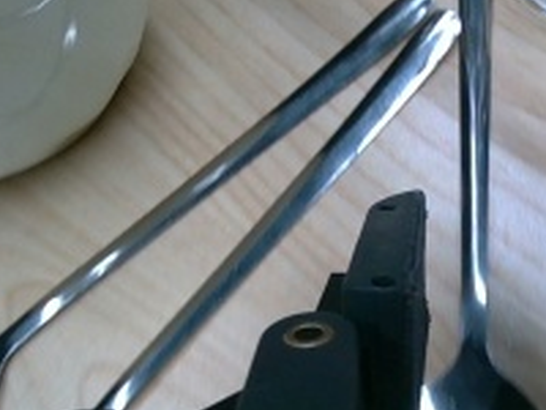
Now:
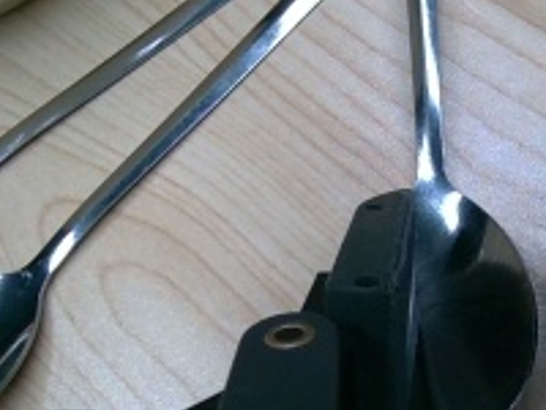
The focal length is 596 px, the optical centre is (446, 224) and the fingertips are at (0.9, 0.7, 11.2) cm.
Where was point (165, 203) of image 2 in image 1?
[198, 371]
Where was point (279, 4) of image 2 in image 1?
[317, 156]
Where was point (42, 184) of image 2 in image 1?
[82, 349]
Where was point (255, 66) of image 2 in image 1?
[290, 224]
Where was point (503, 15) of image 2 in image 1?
[533, 174]
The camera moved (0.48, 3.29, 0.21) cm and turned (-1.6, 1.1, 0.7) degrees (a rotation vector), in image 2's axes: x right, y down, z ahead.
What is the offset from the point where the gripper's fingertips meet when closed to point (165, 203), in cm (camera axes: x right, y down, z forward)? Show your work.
Match in image 1: (198, 371)
Lens distortion: small
With the camera's turn undone = (198, 371) rotated by (1.6, -1.1, -0.7) degrees = (188, 358)
Disparity in y = 358 - 203 = 155 px
Pixels from centre = 358 - 224 = 134 px
Depth = (focal length × move down - pixels from centre × move ahead) / disparity = (596 × 3.29 - 134 × 0.21) / 155 = (1960.84 - 28.14) / 155 = 1932.7 / 155 = 12.5 cm
Right of the camera = (x - centre x) × depth / focal length = (165 - 446) × 12.5 / 596 = -5.9 cm
Down from the camera = (y - centre y) × depth / focal length = (203 - 224) × 12.5 / 596 = -0.4 cm
From the fingertips = (right, down, depth) - fingertips = (-5.9, -0.4, 12.5) - (0.9, 0.7, 11.2) = (-6.8, -1.1, 1.3) cm
Between the fingers? no
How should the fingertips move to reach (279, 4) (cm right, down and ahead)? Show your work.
Match in image 1: (317, 156)
Lens distortion: small
With the camera's turn undone = (317, 156) rotated by (1.6, -1.1, -0.7) degrees = (304, 140)
Disparity in y = 140 - 4 = 136 px
Pixels from centre = 140 - 224 = -84 px
Depth = (focal length × move down - pixels from centre × move ahead) / disparity = (596 × 3.29 - (-84) × 0.21) / 136 = (1960.84 - (-17.64)) / 136 = 1978.48 / 136 = 14.5 cm
Right of the camera = (x - centre x) × depth / focal length = (279 - 446) × 14.5 / 596 = -4.1 cm
Down from the camera = (y - centre y) × depth / focal length = (4 - 224) × 14.5 / 596 = -5.4 cm
From the fingertips = (right, down, depth) - fingertips = (-4.1, -5.4, 14.5) - (0.9, 0.7, 11.2) = (-5.0, -6.1, 3.3) cm
Between the fingers? no
